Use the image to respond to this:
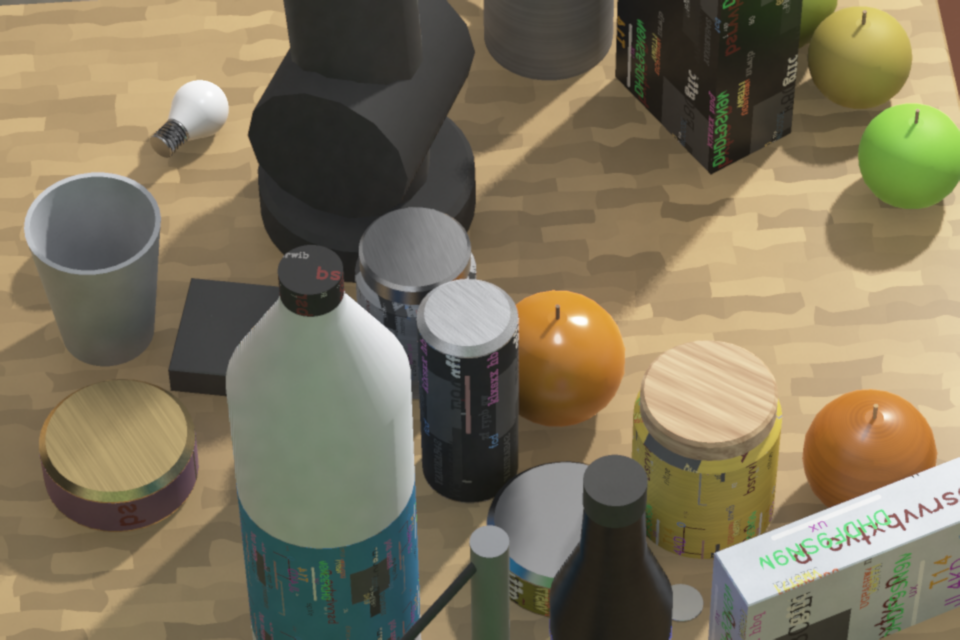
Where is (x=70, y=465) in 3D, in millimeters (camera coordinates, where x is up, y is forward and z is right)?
(-78, 1842, -221)

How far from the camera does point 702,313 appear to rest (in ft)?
6.404

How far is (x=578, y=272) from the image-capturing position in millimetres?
1973

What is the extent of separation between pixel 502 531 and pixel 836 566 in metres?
0.446

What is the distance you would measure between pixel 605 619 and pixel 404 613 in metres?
0.143

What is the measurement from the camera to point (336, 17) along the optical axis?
1.840 metres

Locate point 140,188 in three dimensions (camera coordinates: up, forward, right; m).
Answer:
(0.073, 1.893, -0.188)

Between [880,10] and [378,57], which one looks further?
[880,10]

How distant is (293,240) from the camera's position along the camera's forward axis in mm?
1958

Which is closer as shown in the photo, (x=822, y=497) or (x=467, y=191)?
(x=822, y=497)

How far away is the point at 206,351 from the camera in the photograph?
191.2 centimetres

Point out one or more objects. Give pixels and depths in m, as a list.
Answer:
- coin (686, 603): 1.820 m
- bulb (191, 117): 2.018 m

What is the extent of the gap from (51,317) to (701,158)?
39.3cm

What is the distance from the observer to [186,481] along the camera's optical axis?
185.5cm

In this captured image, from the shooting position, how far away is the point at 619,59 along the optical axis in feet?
6.744

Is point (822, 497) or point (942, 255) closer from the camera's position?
point (822, 497)

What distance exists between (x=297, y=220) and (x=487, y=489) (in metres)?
0.209

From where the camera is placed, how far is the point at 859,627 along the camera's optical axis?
1.787 m
